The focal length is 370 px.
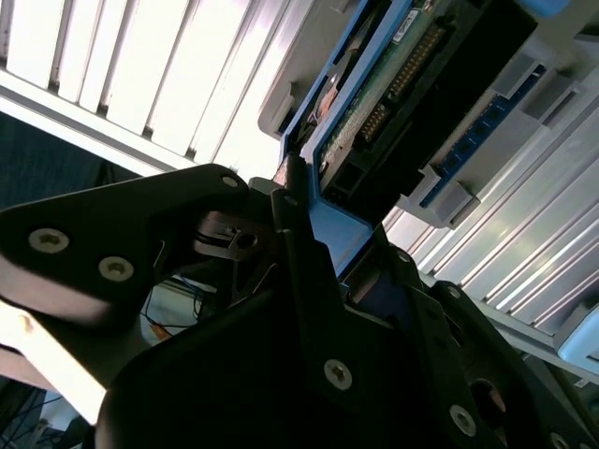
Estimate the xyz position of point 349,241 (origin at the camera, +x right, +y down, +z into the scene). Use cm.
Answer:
(1.9, 0.7, 13.7)

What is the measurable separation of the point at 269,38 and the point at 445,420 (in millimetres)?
281

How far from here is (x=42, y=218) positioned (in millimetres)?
73

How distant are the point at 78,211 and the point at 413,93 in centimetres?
9.9

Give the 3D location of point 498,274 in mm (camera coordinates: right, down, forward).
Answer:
(218, 58, 402)

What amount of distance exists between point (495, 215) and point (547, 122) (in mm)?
105

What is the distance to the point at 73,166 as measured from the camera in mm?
1208

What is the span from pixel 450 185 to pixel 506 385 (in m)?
0.261

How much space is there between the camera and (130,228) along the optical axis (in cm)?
8.1

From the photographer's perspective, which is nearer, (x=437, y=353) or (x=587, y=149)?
(x=437, y=353)

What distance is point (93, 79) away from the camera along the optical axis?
29.8 centimetres

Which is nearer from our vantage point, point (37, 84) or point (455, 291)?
point (455, 291)

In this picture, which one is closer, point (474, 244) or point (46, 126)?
point (46, 126)

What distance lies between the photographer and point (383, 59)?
134 millimetres

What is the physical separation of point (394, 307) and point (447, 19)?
86 millimetres

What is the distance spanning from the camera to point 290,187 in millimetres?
134

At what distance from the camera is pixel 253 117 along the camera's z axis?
1.031ft

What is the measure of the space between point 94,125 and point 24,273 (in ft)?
0.985

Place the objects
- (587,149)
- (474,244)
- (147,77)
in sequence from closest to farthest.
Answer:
(147,77) → (587,149) → (474,244)

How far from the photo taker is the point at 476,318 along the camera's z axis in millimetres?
114

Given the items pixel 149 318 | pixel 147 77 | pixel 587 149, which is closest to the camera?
pixel 147 77

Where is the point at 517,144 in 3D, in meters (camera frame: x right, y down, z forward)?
(0.188, -0.066, 0.316)

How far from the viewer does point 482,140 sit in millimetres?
289
